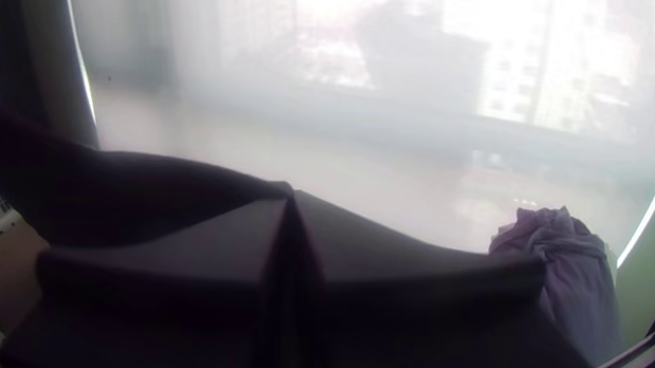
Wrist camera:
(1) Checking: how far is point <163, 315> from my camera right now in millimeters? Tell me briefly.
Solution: About 39 millimeters from the camera.
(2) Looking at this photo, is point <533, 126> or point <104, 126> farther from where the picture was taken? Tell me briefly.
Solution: Farther: point <104, 126>
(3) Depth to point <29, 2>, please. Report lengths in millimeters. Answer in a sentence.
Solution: Its depth is about 1102 millimeters.
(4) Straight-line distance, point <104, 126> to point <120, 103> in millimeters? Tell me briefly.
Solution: About 212 millimeters, straight-line.
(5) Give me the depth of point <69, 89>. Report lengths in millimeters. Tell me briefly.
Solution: Roughly 1267 millimeters.
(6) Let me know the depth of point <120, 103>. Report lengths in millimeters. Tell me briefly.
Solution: Estimated at 1133 millimeters.
